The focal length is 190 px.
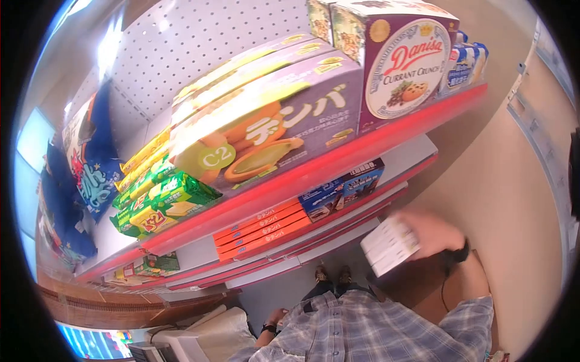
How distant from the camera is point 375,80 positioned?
123 millimetres

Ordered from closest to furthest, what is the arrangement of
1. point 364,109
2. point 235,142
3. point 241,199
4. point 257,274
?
point 235,142 → point 364,109 → point 241,199 → point 257,274

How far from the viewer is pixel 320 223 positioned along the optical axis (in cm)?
47.7

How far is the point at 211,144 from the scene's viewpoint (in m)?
0.108

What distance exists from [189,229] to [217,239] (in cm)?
20.9

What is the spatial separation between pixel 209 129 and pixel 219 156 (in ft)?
0.082

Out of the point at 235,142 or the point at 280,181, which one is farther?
the point at 280,181

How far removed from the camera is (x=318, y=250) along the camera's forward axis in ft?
4.137

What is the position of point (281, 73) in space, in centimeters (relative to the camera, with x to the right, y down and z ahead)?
(-1.3, -6.9, 11.1)

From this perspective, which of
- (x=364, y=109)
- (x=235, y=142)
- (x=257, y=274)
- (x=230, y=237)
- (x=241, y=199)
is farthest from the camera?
(x=257, y=274)

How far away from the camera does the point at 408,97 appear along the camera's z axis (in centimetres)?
15.7

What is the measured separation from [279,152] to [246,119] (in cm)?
5.3

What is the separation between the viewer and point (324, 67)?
0.108 metres

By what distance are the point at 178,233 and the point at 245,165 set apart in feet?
0.467

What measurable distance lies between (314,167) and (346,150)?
0.039 metres

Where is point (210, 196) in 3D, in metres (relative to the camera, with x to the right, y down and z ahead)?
(-0.089, 0.021, 0.168)

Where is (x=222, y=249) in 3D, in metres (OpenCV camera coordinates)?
(-0.170, 0.161, 0.360)

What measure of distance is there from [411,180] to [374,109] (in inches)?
26.21

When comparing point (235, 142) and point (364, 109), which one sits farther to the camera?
point (364, 109)

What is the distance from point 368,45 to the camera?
91mm

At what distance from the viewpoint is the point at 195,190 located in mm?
148

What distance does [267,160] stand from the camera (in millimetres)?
155
